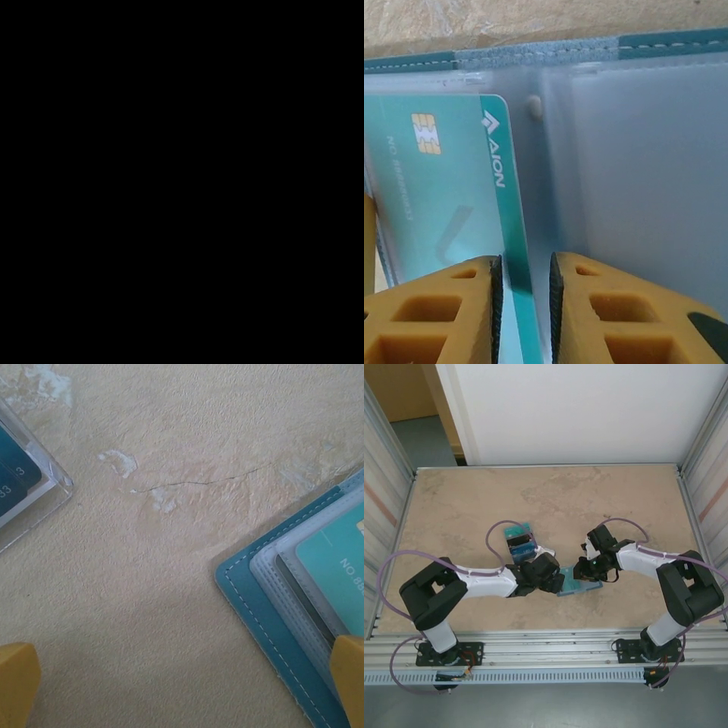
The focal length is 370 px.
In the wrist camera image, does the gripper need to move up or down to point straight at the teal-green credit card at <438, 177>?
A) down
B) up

B)

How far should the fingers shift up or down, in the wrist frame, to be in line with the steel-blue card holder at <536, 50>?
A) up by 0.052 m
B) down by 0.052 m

A)

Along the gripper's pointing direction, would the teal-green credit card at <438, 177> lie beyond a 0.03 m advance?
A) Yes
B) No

B)

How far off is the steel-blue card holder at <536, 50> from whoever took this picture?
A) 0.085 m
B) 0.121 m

A)

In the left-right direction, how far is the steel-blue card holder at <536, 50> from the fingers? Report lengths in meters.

Right by 0.002 m

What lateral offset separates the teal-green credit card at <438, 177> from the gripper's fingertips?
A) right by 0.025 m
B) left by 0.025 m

B)

